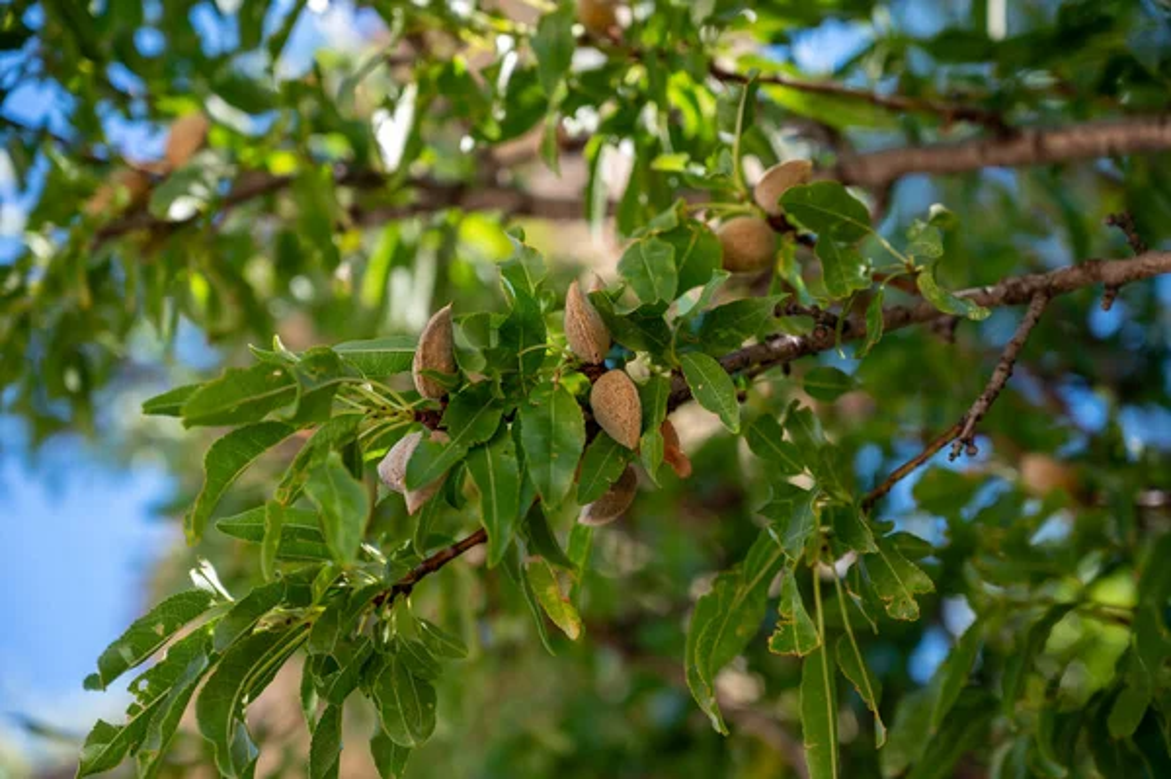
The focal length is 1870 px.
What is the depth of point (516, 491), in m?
0.626
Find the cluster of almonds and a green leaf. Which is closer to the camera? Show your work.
Cluster of almonds: pixel (602, 403), depth ≈ 66.0 cm
Green leaf: pixel (728, 621), depth ≈ 73.2 cm
Comparison: 66.0 < 73.2
Answer: cluster of almonds
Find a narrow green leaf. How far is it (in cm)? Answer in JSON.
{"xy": [149, 635], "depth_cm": 66.7}
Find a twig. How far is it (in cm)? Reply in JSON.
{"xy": [873, 98], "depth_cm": 95.4}
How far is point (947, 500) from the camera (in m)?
0.958
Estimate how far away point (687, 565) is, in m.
1.306
